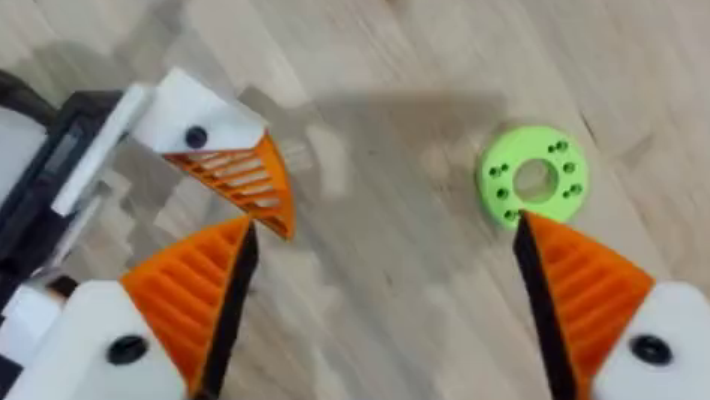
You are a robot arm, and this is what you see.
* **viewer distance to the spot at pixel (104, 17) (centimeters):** 42.6
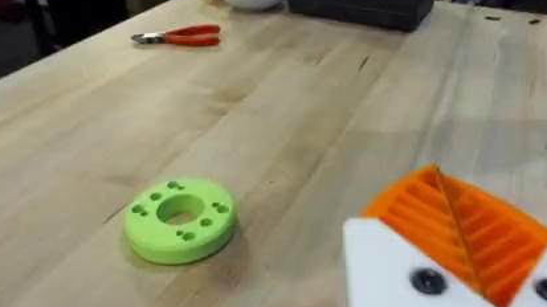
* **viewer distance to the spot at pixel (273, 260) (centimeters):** 38.0
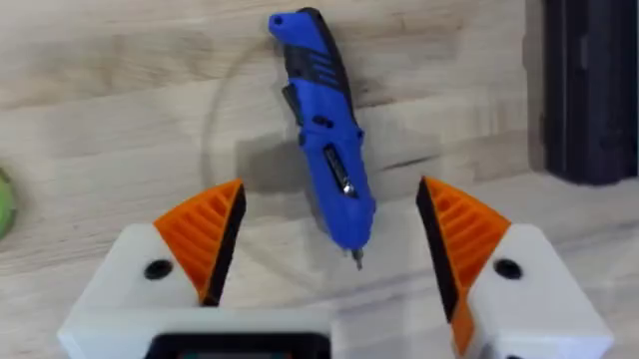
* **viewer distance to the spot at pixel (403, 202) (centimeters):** 35.5
